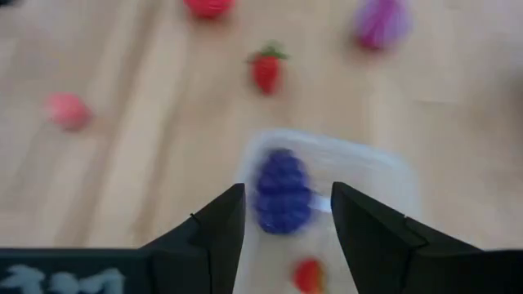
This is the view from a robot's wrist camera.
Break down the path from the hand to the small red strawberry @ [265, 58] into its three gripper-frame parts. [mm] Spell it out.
Left eight millimetres, then up forty-seven millimetres, then forward one hundred sixty-two millimetres.
